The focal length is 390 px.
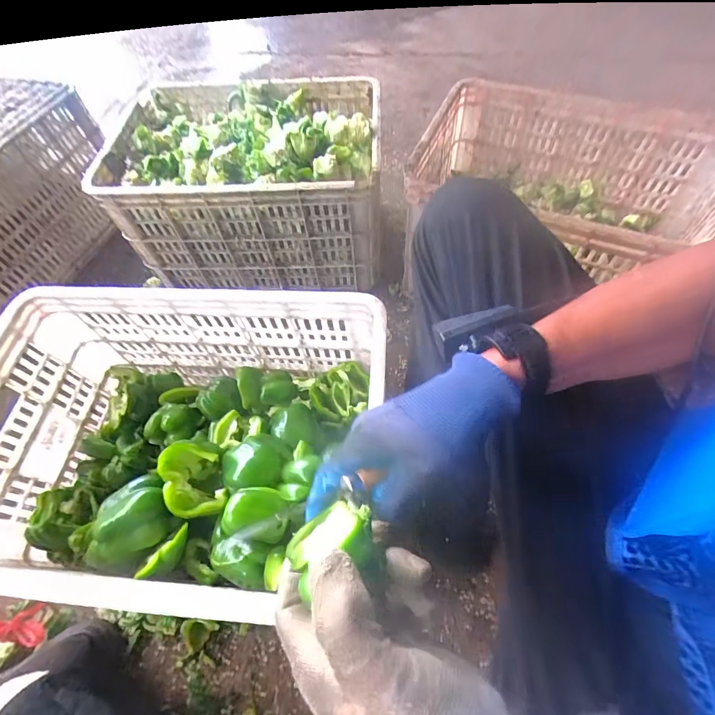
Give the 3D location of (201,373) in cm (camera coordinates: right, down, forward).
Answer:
(-28.0, 2.9, 70.7)

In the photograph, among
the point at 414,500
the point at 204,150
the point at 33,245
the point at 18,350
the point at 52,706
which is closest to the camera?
the point at 414,500

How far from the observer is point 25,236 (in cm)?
88.0

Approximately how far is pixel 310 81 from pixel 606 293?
29.30 inches

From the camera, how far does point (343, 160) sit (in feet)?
2.207

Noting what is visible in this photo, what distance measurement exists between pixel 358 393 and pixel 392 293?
31.2cm

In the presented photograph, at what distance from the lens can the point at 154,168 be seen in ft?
2.491

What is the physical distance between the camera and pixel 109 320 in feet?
1.940

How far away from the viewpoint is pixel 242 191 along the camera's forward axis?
0.653 m

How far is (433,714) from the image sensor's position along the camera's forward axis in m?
0.164

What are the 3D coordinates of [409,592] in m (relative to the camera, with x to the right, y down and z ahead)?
(0.032, 0.142, 0.239)

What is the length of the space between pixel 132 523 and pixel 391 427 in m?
0.404

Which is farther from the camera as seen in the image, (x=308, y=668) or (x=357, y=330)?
(x=357, y=330)

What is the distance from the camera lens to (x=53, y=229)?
93.0 centimetres

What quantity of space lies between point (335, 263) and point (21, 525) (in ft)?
2.077

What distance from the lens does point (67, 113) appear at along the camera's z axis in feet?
3.081

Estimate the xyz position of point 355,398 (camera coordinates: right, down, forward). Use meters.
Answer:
(-0.003, 0.066, 0.633)

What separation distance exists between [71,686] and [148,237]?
2.267ft

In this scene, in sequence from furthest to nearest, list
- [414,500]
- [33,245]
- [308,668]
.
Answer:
[33,245] → [414,500] → [308,668]

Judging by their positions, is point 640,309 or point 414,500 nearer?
point 414,500

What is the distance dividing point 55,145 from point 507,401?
1182 millimetres

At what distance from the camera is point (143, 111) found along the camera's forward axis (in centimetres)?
89.3

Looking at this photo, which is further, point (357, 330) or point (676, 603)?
point (357, 330)
